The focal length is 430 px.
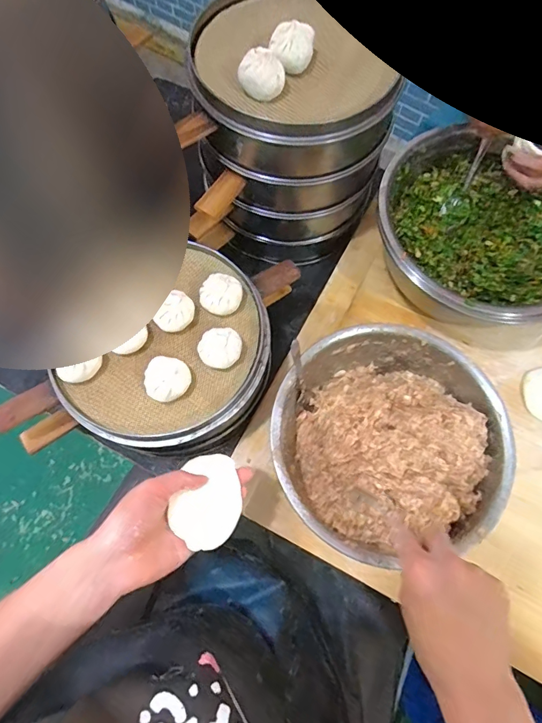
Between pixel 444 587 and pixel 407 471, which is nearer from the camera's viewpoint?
pixel 444 587

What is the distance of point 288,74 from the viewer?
0.481m

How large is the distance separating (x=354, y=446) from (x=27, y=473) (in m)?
1.159

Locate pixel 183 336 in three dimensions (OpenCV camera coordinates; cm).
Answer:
(-10.3, -2.9, 50.4)

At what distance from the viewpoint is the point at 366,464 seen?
1.604 ft

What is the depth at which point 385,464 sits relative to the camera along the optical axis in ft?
1.569

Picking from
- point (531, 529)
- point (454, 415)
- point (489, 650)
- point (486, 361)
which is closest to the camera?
point (489, 650)

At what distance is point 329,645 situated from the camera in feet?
1.611

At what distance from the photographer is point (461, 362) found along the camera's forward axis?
1.635 feet

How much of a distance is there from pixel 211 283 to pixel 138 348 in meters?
0.113

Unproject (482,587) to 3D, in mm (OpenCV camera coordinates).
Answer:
(158, 169, 319)

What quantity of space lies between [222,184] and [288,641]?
0.522 meters

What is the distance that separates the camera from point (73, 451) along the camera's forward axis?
4.161 ft

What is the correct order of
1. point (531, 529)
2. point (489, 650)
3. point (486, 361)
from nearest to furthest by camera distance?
point (489, 650)
point (531, 529)
point (486, 361)

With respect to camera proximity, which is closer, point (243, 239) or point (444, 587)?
point (444, 587)

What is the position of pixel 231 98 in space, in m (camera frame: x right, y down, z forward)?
(-0.044, -0.290, 0.471)

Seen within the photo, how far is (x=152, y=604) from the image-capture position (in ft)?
1.524

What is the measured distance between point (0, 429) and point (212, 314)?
0.270 metres

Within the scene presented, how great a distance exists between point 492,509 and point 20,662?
17.20 inches

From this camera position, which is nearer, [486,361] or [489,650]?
[489,650]

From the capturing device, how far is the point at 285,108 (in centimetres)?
48.0

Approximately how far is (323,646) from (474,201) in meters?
0.605

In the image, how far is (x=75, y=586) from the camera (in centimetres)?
32.8
